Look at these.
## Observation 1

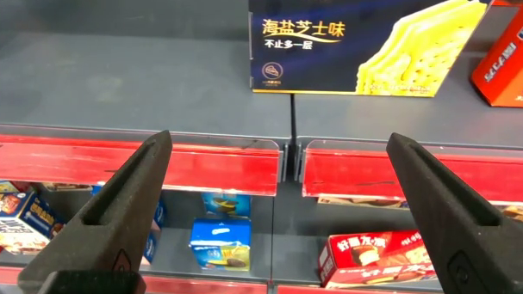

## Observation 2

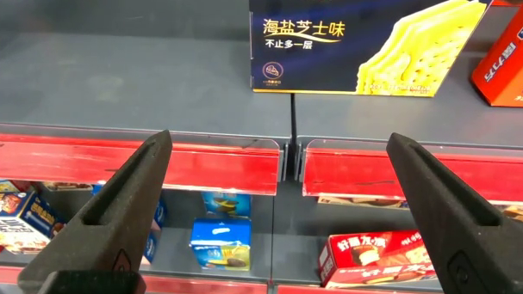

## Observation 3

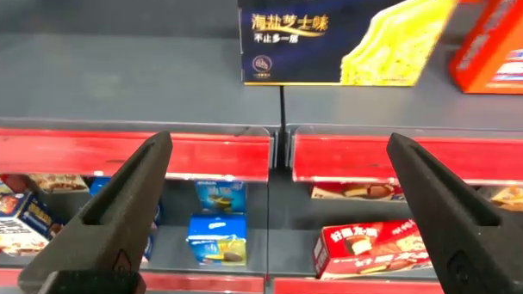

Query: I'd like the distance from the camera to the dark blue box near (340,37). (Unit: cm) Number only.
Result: 23.0
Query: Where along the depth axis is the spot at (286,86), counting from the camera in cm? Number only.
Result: 26.3
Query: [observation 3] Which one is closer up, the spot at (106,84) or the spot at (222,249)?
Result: spot at (106,84)
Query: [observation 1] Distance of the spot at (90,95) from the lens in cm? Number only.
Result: 24.8
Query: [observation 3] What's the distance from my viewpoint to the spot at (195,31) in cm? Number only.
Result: 32.5
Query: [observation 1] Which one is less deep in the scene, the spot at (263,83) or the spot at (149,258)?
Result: spot at (263,83)
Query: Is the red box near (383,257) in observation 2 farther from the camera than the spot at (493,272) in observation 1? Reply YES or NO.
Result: YES
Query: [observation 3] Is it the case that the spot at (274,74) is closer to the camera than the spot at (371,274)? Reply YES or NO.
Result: YES
